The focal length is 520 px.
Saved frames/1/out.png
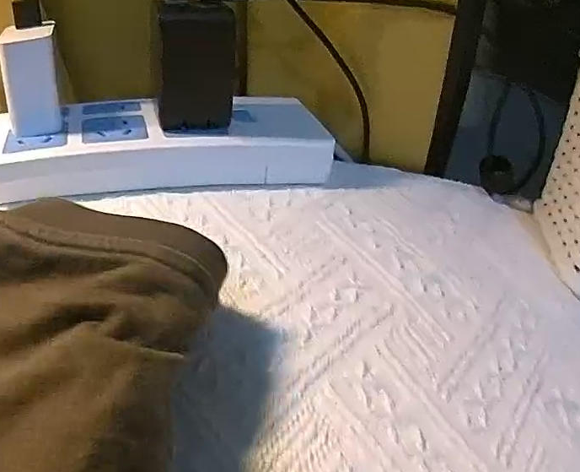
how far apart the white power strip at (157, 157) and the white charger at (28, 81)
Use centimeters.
8.2 cm.
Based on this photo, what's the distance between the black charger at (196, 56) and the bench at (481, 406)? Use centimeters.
21.1 cm.
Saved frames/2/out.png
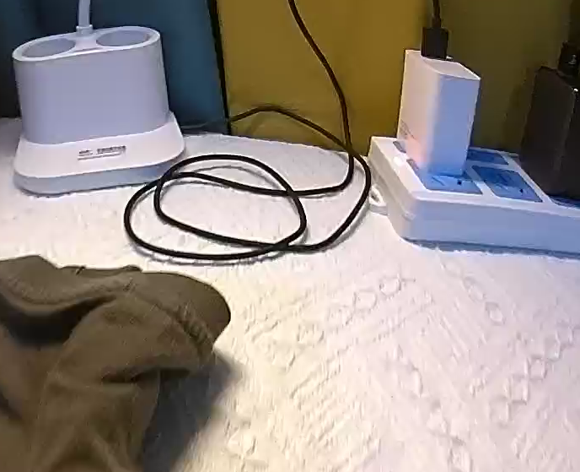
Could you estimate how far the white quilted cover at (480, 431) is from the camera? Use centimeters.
17.8 cm.
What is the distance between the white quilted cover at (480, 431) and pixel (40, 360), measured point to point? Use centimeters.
16.1 cm.
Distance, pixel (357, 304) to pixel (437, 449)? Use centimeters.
7.5 cm.
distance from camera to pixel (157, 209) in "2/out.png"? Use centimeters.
26.3 cm.
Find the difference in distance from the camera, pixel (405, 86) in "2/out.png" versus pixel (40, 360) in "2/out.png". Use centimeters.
14.0 cm.
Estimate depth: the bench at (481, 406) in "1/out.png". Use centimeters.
19.1 cm.
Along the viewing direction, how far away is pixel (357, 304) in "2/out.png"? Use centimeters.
22.6 cm.
